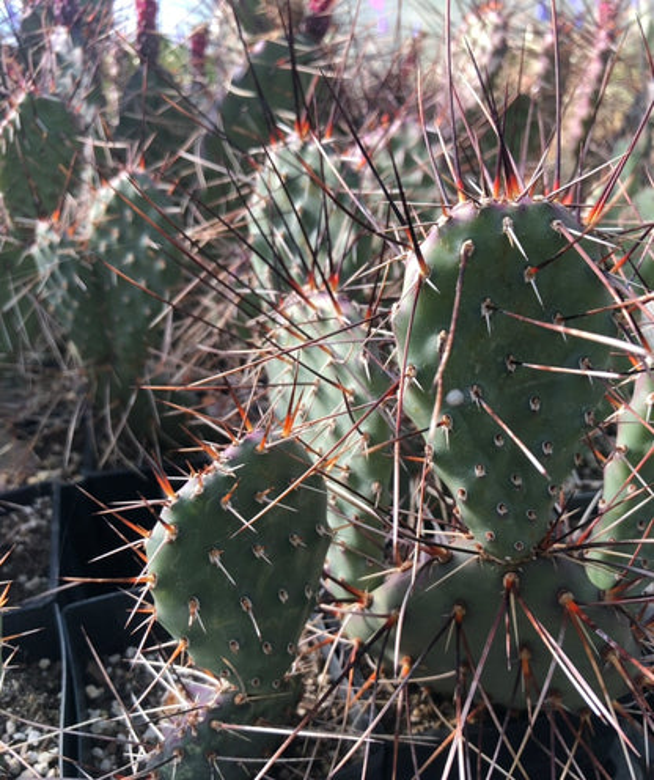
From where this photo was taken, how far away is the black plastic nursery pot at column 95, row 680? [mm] I'd estimate 395 mm.
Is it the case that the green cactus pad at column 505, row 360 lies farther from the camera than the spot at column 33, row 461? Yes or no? No
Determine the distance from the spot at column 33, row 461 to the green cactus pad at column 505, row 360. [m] Around 0.292 m.
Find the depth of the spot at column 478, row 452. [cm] Around 28.4 cm.
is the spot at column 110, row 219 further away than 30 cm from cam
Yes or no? Yes
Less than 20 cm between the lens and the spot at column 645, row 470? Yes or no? No
